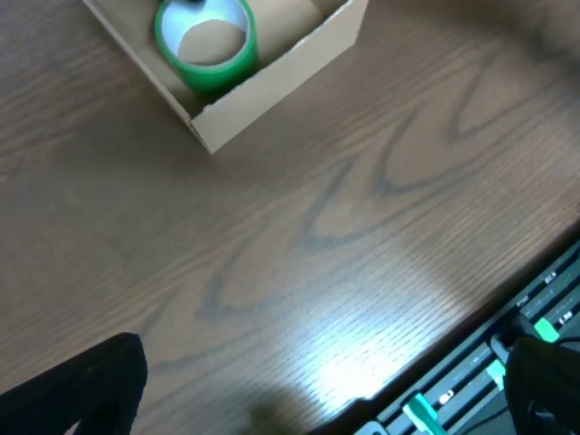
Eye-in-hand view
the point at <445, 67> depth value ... 40.8 cm
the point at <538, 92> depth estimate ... 40.5 cm
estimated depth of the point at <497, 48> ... 41.1 cm
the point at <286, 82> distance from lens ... 37.0 cm
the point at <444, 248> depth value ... 38.7 cm
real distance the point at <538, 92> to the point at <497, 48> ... 6.6 cm
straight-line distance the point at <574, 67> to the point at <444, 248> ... 25.7 cm
